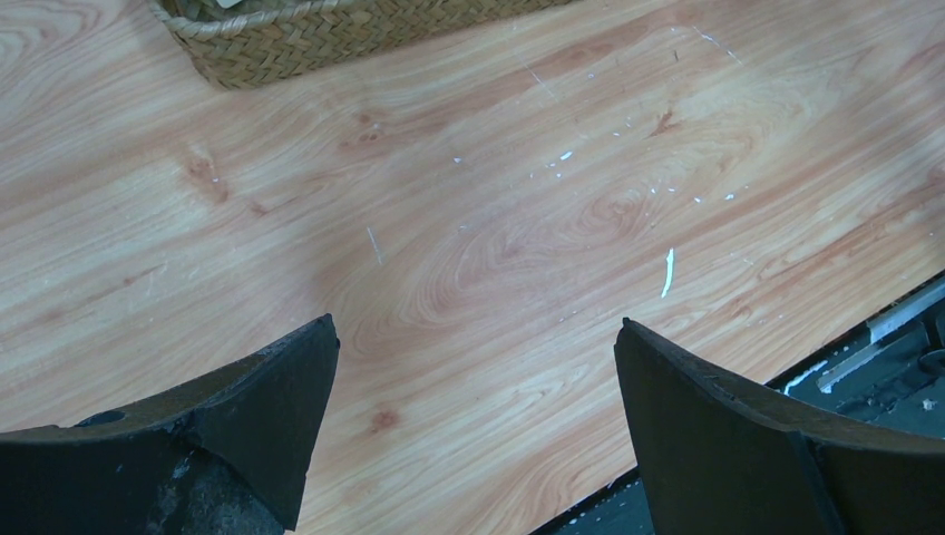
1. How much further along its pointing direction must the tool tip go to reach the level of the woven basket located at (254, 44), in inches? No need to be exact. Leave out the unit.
5
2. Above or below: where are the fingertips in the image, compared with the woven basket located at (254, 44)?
below
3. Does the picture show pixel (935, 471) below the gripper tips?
yes
